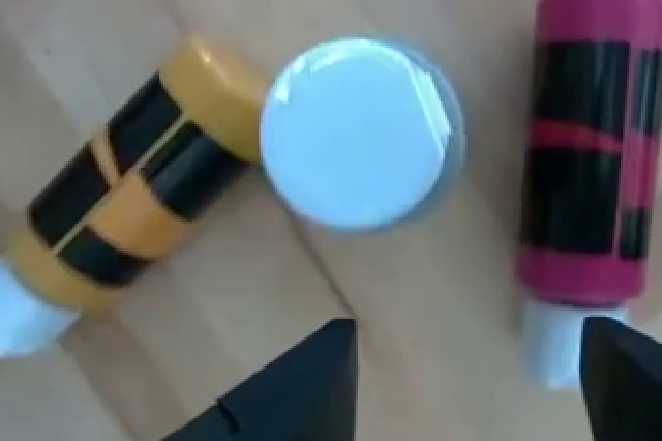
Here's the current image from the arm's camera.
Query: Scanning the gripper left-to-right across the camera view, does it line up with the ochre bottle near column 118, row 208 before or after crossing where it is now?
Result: Before
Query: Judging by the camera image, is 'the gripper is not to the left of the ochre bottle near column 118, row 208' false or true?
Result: True
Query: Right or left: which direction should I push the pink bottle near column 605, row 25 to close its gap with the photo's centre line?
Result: Left
